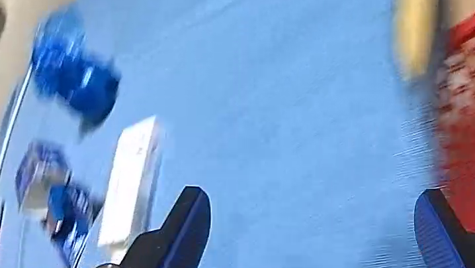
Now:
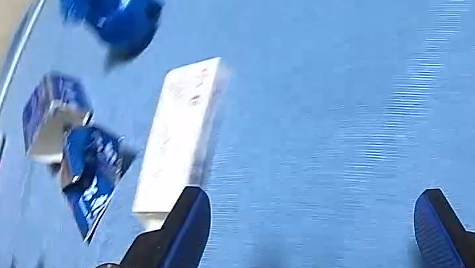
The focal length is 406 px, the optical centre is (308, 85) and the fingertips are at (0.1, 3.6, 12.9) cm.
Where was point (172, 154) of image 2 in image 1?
[123, 196]
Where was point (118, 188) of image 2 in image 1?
[91, 229]
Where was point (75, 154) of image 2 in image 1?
[56, 206]
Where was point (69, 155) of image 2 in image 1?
[52, 208]
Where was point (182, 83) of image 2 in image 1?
[130, 139]
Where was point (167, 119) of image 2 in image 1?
[120, 169]
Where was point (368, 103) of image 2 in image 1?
[264, 142]
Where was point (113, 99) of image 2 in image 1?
[87, 159]
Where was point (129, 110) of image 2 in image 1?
[98, 167]
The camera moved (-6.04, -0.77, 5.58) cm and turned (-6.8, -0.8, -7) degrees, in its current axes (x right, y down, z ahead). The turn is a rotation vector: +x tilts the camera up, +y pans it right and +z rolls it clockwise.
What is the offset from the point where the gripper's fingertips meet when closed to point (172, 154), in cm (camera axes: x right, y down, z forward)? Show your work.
In image 1: (123, 196)
Lens distortion: too large to triangulate
Depth by eye ≈ 22.9 cm
Right of the camera ≈ -8.0 cm
Down from the camera ≈ 4.1 cm
From the fingertips = (right, down, depth) - fingertips = (-8.0, 4.1, 22.9) - (0.1, 3.6, 12.9) = (-8.1, 0.5, 10.0) cm
Would the fingertips close on that exact spot? no
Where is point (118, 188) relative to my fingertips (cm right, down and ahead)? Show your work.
In image 1: (91, 229)
Lens distortion: too large to triangulate
Depth by eye ≈ 27.0 cm
Right of the camera ≈ -14.0 cm
Down from the camera ≈ 7.6 cm
From the fingertips = (right, down, depth) - fingertips = (-14.0, 7.6, 27.0) - (0.1, 3.6, 12.9) = (-14.1, 4.0, 14.1) cm
Would the fingertips close on that exact spot? no
